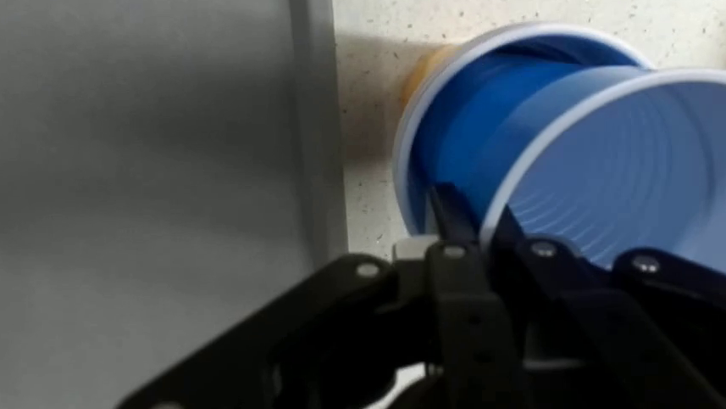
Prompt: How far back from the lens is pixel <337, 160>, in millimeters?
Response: about 323 mm

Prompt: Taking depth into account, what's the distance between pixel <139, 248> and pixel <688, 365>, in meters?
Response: about 0.297 m

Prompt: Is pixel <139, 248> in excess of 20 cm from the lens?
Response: yes

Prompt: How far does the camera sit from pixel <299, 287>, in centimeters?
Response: about 11.7 cm

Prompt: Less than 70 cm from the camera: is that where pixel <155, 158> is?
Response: yes

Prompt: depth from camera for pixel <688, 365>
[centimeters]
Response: about 9.0 cm

